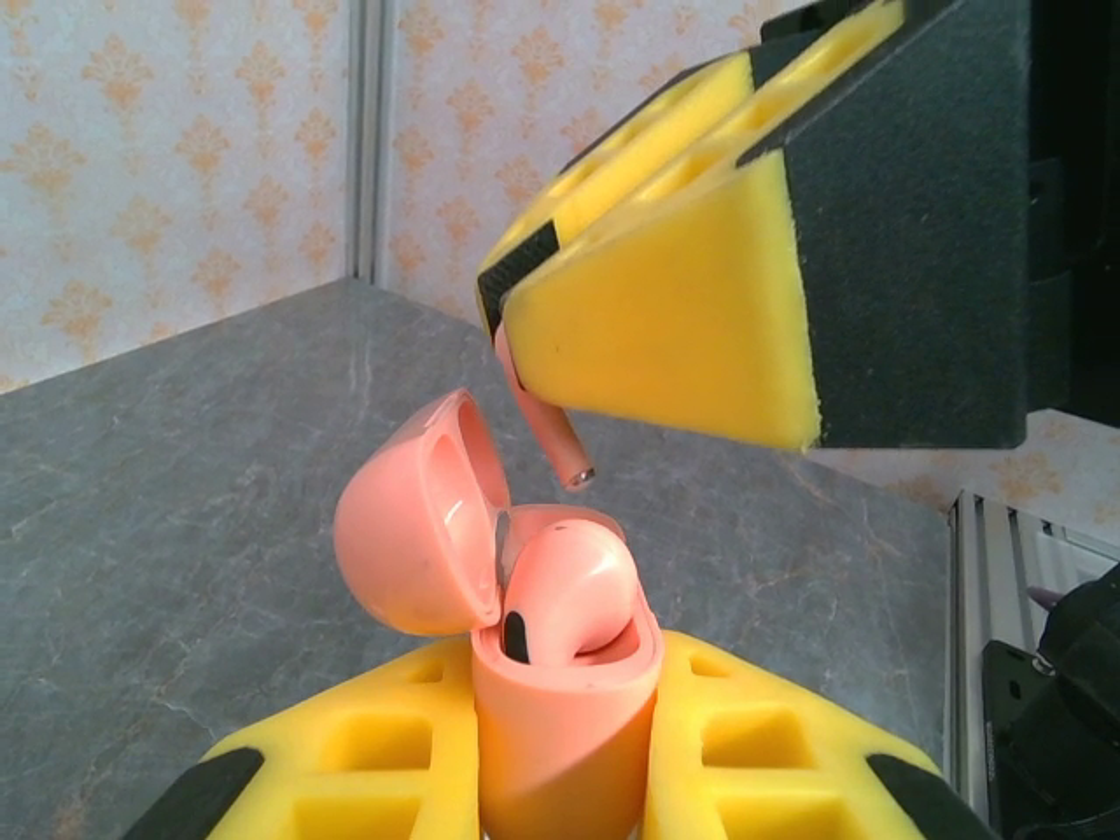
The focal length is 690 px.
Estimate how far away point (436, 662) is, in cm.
8.0
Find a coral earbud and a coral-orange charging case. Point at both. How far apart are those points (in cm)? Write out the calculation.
Coral earbud: at (573, 581), depth: about 7.5 cm
Coral-orange charging case: at (562, 730), depth: about 6.7 cm
Offset in the image plane: about 1.3 cm
Depth offset = 7.5 - 6.7 = 0.8 cm
Distance = sqrt(offset in the image plane^2 + depth offset^2) = sqrt(1.3^2 + 0.8^2) = 1.5 cm
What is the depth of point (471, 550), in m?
0.075
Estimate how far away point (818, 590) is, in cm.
50.6
